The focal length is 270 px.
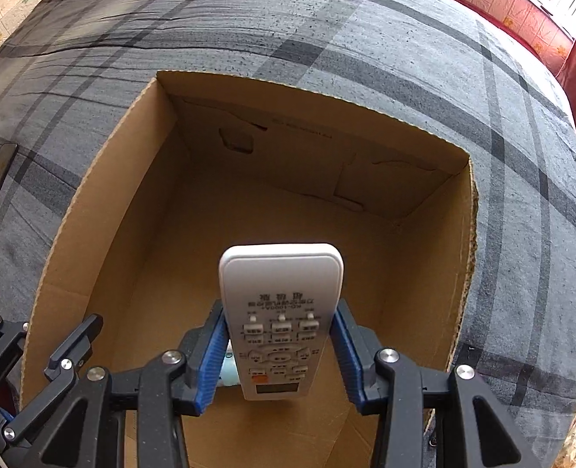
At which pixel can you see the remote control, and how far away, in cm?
(281, 305), 10.1 cm

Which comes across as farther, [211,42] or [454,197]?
[211,42]

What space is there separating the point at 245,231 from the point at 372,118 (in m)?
0.139

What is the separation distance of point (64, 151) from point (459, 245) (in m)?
0.429

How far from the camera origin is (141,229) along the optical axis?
0.193m

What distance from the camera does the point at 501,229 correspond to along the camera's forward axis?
23.9 centimetres

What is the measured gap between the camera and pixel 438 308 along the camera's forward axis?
12.4 centimetres

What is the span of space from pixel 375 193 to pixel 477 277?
0.148 metres

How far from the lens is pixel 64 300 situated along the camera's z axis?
0.115m

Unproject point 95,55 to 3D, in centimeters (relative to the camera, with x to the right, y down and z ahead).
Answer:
(-35.7, -33.8, 31.3)

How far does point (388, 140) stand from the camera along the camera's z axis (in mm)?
145

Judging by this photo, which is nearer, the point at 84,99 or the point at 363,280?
the point at 363,280

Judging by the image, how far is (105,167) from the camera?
0.129 meters

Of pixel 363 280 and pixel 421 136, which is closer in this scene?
pixel 421 136

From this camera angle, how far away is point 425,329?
0.131 m

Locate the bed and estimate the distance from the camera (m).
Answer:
(329, 11), 0.341 m

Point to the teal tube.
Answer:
(228, 370)

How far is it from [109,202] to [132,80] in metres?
0.274

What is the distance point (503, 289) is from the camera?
0.219 m

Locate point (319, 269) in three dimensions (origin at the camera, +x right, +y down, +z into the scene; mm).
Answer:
(12, 13, 97)
